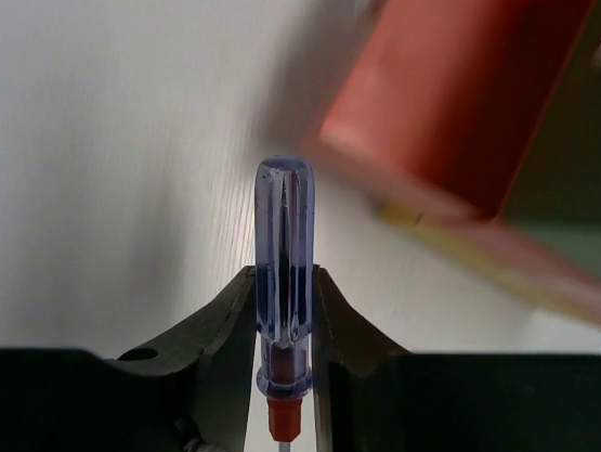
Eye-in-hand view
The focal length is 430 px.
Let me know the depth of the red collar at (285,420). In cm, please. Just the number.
15.3
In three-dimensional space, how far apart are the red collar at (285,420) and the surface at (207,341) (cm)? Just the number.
8.6
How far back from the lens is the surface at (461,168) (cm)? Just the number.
29.4
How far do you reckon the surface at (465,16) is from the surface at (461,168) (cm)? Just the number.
10.7
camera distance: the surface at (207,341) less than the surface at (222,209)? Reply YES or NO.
YES
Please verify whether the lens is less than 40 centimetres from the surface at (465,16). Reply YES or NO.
YES
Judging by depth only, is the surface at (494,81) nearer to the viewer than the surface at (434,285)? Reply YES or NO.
YES
